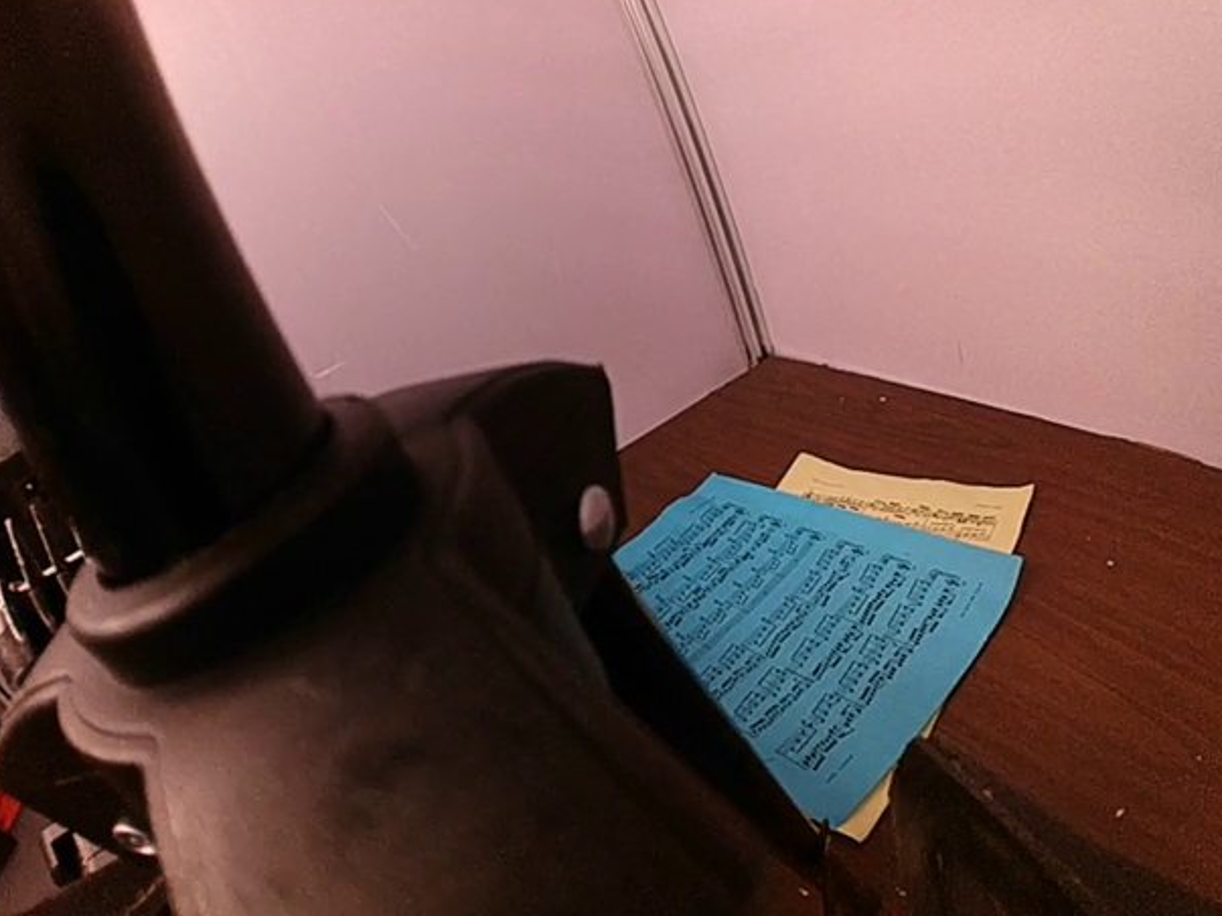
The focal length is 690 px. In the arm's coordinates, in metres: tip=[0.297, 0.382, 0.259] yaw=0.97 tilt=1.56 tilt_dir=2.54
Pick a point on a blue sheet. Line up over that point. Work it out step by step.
Blue sheet: at (827, 623)
Where the gripper would land: below the image
Gap right in the image ~ 0.065 m
Gap up in the image ~ 0.269 m
Image right, in the arm's axes = (cos(yaw), sin(yaw)) = (cos(0.97), sin(0.97)) = (0.565, 0.825)
Image up, in the arm's axes = (-sin(yaw), cos(yaw)) = (-0.825, 0.565)
Move = gap right * image right + gap up * image up = 0.065 * (0.565, 0.825) + 0.269 * (-0.825, 0.565) = (-0.185, 0.206) m
Goal = tip + move = (0.297, 0.382) + (-0.185, 0.206) = (0.112, 0.588) m
Length of the move = sqrt((-0.185)**2 + 0.206**2) = 0.277 m
Already lined up (within 0.02 m)? 0.277 >= 0.02, so no
